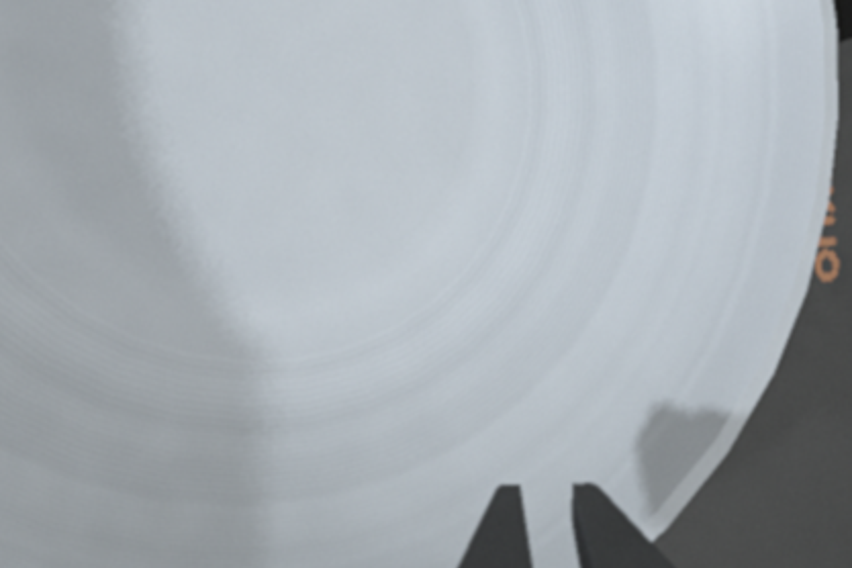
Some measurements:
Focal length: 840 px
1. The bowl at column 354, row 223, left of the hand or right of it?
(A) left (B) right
A
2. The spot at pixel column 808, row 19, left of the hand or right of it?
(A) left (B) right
B
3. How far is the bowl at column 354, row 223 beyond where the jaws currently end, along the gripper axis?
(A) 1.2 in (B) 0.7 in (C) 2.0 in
C
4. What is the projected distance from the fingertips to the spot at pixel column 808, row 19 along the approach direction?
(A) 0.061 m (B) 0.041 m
A
